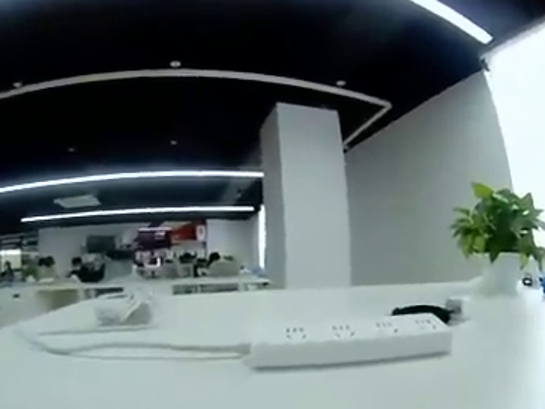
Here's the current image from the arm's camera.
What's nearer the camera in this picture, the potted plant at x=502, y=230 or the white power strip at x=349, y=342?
the white power strip
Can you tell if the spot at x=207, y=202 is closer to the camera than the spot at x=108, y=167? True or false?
false
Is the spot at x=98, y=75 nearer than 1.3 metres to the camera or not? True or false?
false
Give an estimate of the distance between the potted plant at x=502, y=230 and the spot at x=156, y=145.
3.94 metres
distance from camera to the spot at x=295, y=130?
3.25 metres
